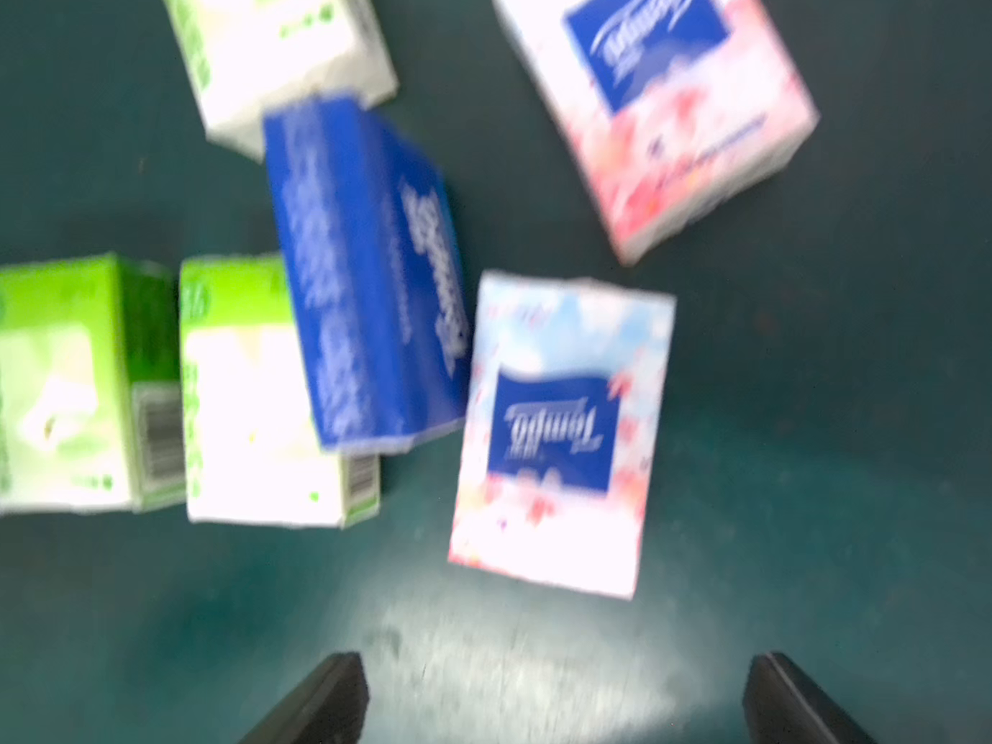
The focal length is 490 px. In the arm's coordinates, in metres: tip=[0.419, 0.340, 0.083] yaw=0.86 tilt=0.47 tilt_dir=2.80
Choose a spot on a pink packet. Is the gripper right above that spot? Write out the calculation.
Pink packet: pixel (560, 432)
Spot straight below the gripper: (586, 573)
Gap right in the picture ≈ -0.005 m
Gap up in the picture ≈ 0.046 m
Picture right, in the arm's axes = (cos(yaw), sin(yaw)) = (cos(0.86), sin(0.86)) = (0.652, 0.758)
Picture up, in the arm's axes = (-sin(yaw), cos(yaw)) = (-0.758, 0.652)
Move = gap right × picture right + gap up × picture up = -0.005 × (0.652, 0.758) + 0.046 × (-0.758, 0.652) = (-0.038, 0.026) m
Target = tip + move = (0.419, 0.340) + (-0.038, 0.026) = (0.381, 0.366) m
Distance to move = √((-0.038)² + 0.026²) = 0.046 m
Lined up (within 0.02 m)? 0.046 ≥ 0.02, so no
